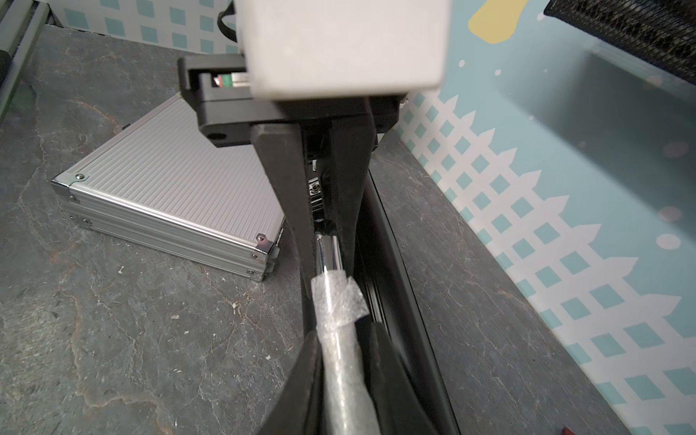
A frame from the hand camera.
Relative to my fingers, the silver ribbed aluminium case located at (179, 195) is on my left.
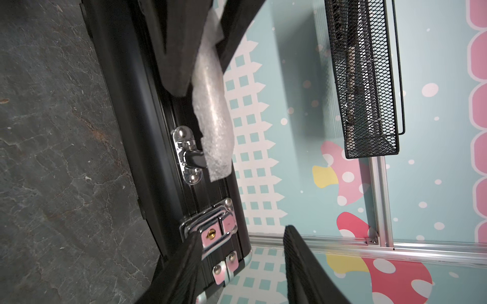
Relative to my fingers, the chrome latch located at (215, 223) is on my left.
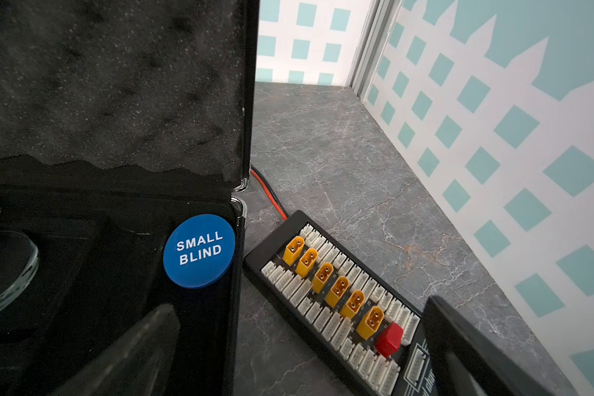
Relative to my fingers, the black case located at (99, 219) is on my left.
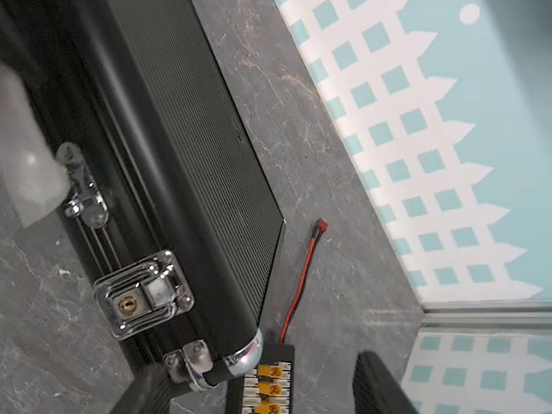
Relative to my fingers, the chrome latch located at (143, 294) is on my left.
